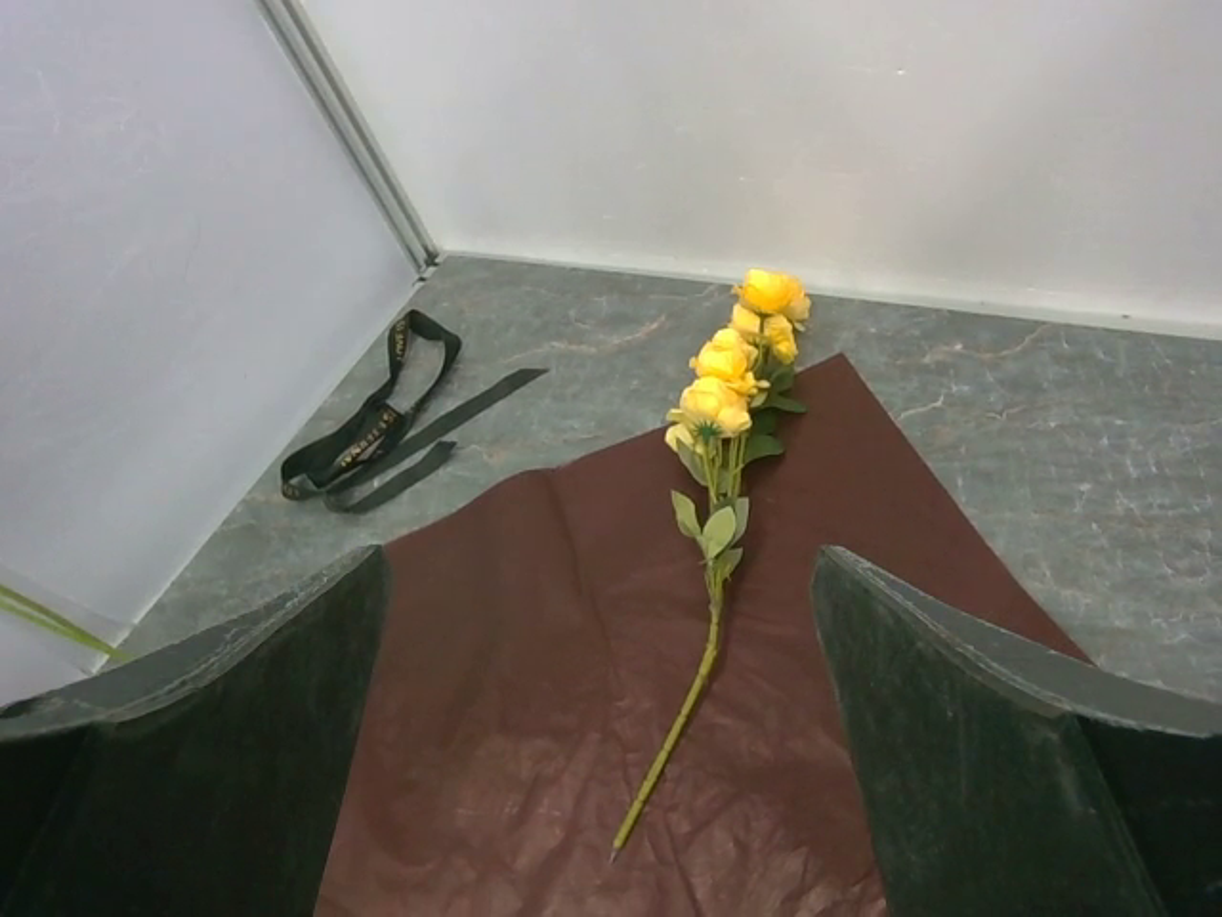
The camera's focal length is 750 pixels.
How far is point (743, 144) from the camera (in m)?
0.656
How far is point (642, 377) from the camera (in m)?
0.714
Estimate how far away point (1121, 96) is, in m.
0.495
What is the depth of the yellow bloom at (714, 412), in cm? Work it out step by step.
Actual span ≈ 4.1 cm
Endpoints: (711, 433), (720, 380)
Span in pixels = √((720 − 711)² + (433 − 380)²) = 54 px
Distance from the camera = focal length × actual span / span in pixels = 750 × 4.1 / 54 = 56.9 cm
